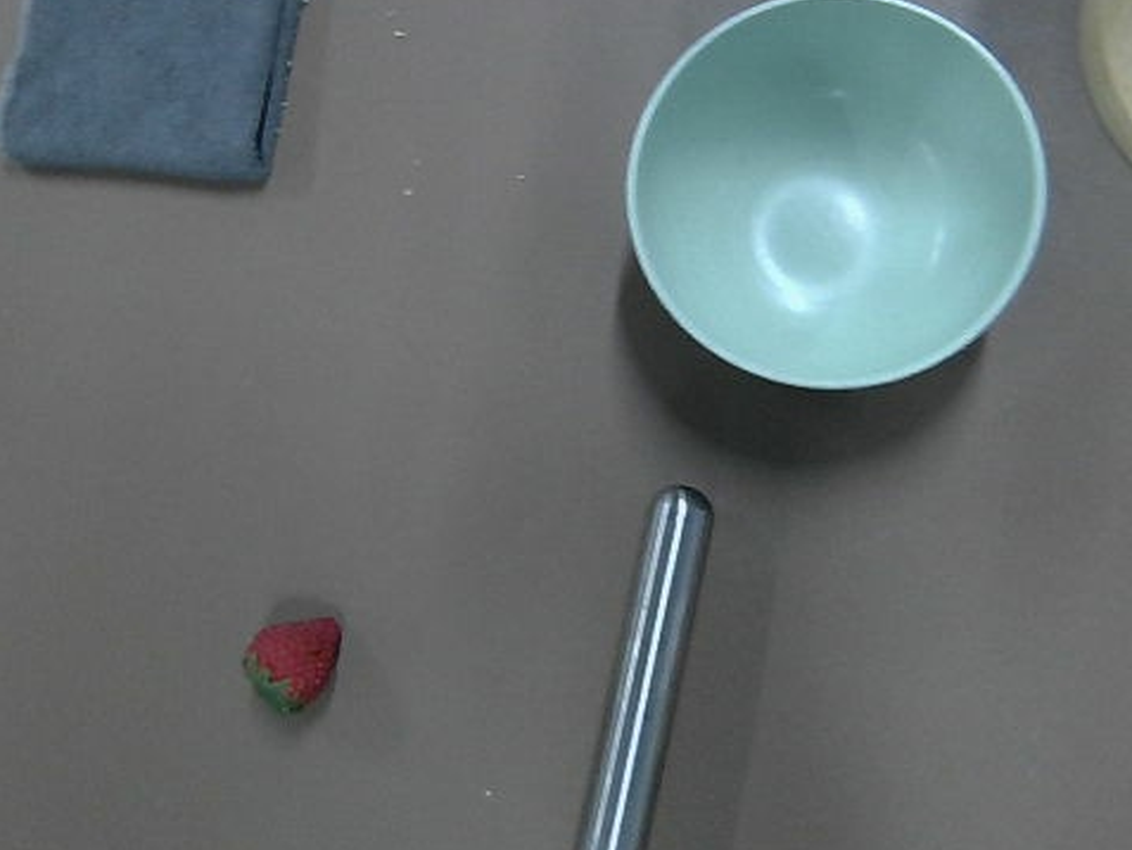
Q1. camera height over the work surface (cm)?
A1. 40.8

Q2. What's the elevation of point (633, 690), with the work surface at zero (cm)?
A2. 2.1

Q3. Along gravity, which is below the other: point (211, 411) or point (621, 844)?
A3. point (211, 411)

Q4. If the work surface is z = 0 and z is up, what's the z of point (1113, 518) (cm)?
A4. 0.0

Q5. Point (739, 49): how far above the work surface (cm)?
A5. 4.7

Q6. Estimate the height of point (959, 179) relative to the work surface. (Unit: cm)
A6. 2.4

